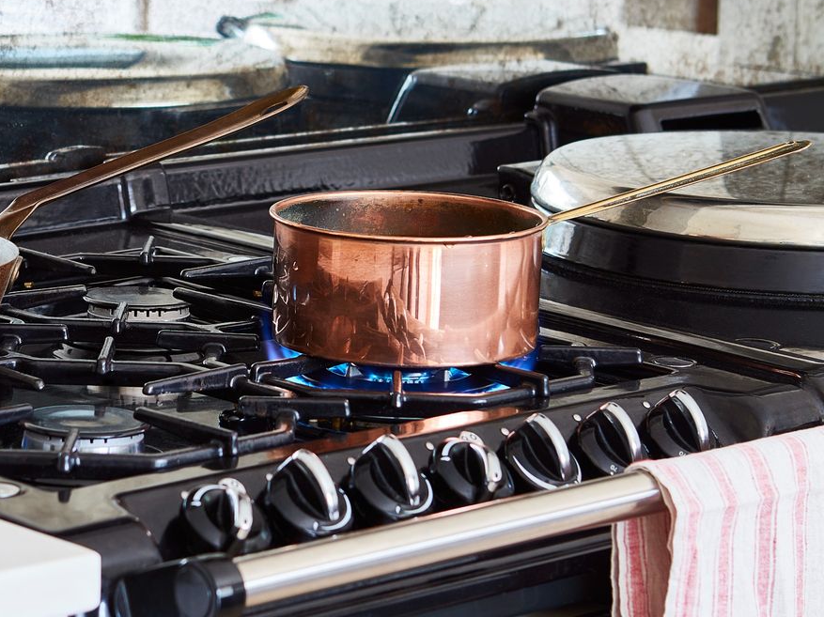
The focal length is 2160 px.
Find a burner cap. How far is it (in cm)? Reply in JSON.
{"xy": [87, 428], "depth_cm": 133.8}
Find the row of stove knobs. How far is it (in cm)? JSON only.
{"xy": [438, 484], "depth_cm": 132.0}
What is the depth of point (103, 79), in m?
2.00
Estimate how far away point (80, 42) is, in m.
1.98
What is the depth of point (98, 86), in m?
2.00
